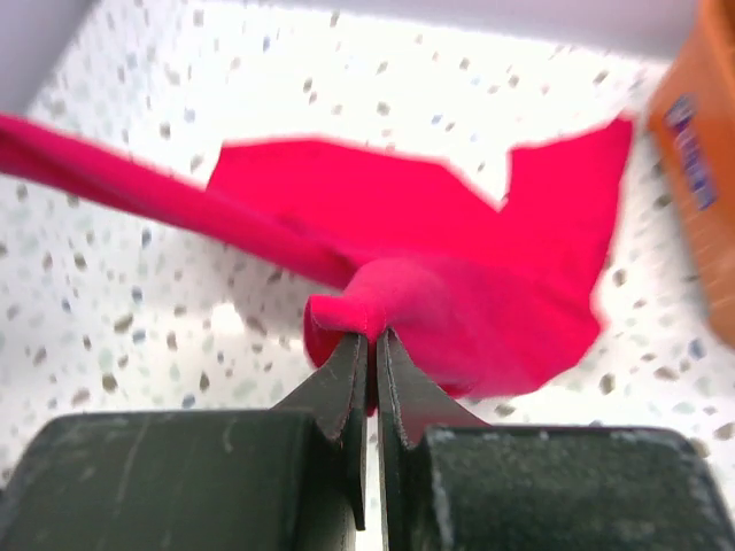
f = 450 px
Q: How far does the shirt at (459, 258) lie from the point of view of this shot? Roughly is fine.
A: Approx. 470 millimeters
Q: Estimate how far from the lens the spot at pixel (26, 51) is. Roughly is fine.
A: Approx. 657 millimeters
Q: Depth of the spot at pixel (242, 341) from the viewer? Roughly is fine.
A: Approx. 502 millimeters
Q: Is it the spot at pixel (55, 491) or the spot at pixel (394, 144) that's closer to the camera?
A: The spot at pixel (55, 491)
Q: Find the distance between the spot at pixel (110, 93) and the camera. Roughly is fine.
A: Approx. 635 millimeters
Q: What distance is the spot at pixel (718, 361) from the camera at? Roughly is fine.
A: Approx. 460 millimeters
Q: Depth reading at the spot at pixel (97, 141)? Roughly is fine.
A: Approx. 608 millimeters
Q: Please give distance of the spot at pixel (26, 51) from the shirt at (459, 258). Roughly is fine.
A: Approx. 703 millimeters
